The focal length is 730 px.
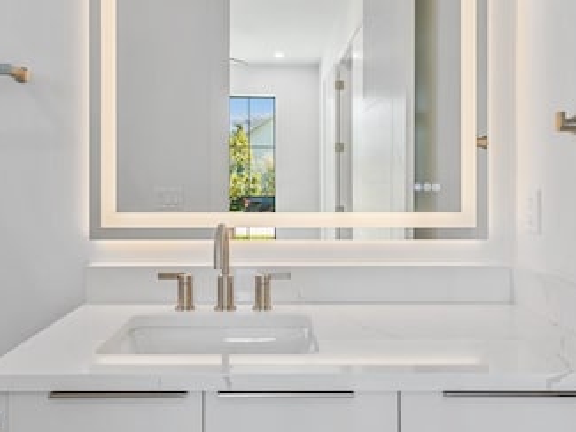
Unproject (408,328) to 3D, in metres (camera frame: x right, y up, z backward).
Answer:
(0.27, -0.25, -1.66)

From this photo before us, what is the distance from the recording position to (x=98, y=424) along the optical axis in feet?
4.11

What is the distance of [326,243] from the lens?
2021 mm

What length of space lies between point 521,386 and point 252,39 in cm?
116

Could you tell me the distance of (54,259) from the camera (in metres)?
1.98

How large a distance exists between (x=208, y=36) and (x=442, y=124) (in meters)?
0.68

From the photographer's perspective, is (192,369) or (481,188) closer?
(192,369)

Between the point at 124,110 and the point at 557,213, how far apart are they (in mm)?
1134

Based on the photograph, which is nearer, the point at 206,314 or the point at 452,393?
the point at 452,393

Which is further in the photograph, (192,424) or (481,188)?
(481,188)

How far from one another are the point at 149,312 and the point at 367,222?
2.09 ft

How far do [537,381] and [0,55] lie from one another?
155 cm

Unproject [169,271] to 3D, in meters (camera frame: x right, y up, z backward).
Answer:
(-0.31, -0.15, -1.93)

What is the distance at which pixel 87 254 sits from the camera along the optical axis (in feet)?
6.53

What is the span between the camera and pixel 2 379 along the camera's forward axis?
1.23 meters

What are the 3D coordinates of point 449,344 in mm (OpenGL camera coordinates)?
(327, -260, -1502)

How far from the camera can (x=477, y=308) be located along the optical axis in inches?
75.5

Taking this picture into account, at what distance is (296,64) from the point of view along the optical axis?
1973mm

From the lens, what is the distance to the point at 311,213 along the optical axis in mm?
2016

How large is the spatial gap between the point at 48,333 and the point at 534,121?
1.28m

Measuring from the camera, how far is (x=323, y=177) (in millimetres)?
2015
